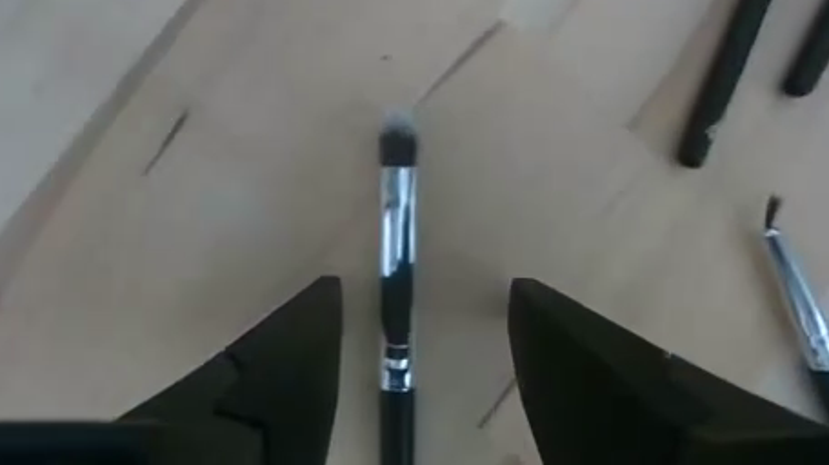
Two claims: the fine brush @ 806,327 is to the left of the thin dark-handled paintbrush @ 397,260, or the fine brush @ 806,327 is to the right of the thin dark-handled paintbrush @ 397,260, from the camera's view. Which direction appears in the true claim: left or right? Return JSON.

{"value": "right"}

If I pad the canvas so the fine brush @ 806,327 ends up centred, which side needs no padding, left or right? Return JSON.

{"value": "left"}

